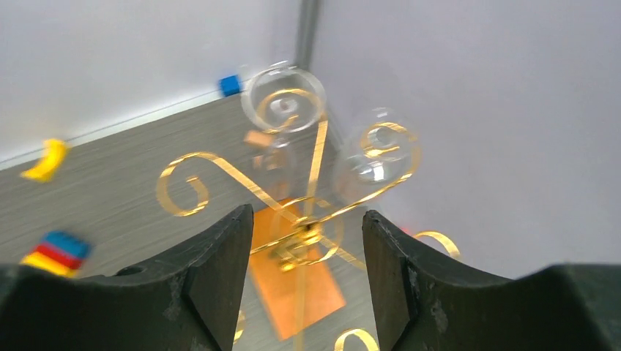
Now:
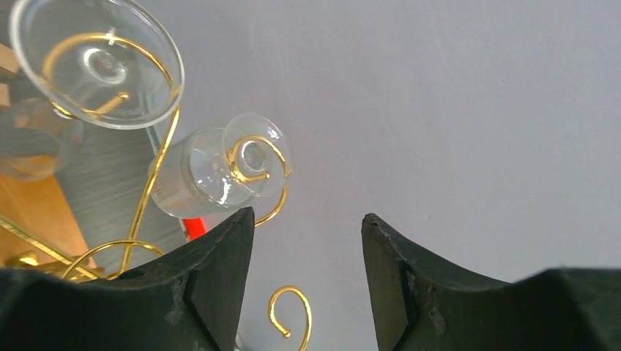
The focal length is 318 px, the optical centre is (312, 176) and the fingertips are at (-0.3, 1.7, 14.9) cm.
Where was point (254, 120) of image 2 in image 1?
[378, 113]
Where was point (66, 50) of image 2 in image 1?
[267, 103]
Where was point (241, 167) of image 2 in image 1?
[376, 147]
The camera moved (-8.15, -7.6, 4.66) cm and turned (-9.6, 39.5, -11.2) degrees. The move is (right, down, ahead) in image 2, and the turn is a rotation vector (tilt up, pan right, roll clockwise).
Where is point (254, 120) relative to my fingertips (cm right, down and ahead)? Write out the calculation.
Same point in image 1: (378, 113)
Lens distortion: small
With the camera's turn undone = (378, 113) rotated by (9.6, -39.5, 11.2) degrees = (163, 37)
Disparity in x = 163 - 254 = -91 px
Pixels from centre = 163 - 312 = -149 px
Depth = (focal length * move right - pixels from centre * move ahead) / disparity = (318 * (-8.15) - (-149) * 4.66) / (-91) = (-2591.7 - (-694.34)) / (-91) = -1897.36 / (-91) = 20.9 cm
Right of the camera = (x - centre x) * depth / focal length = (254 - 312) * 20.9 / 318 = -3.8 cm
Down from the camera = (y - centre y) * depth / focal length = (120 - 176) * 20.9 / 318 = -3.7 cm
From the fingertips = (right, down, depth) - fingertips = (-3.8, -3.7, 20.9) - (-0.3, 1.7, 14.9) = (-3.5, -5.4, 6.0) cm
Between the fingers? no
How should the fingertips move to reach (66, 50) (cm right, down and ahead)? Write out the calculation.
Same point in image 1: (267, 103)
Lens distortion: small
With the camera's turn undone = (267, 103) rotated by (9.6, -39.5, 11.2) degrees = (-15, -48)
Disparity in y = -48 - 50 = -98 px
Pixels from centre = -48 - 176 = -224 px
Depth = (focal length * move down - pixels from centre * move ahead) / disparity = (318 * (-7.6) - (-224) * 4.66) / (-98) = (-2416.8 - (-1043.84)) / (-98) = -1372.96 / (-98) = 14.0 cm
Right of the camera ≈ -11.0 cm
Down from the camera ≈ -5.7 cm
From the fingertips = (right, down, depth) - fingertips = (-11.0, -5.7, 14.0) - (-0.3, 1.7, 14.9) = (-10.7, -7.4, -0.9) cm
Between the fingers? no
